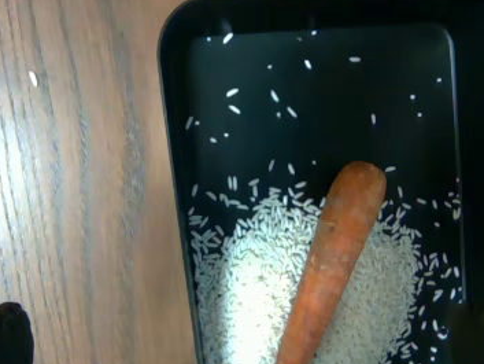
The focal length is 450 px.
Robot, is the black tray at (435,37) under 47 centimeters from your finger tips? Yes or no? Yes
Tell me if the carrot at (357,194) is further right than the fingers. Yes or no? Yes
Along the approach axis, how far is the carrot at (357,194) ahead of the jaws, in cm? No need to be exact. 12
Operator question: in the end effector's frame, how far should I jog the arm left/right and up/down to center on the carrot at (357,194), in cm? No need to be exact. right 6 and down 4
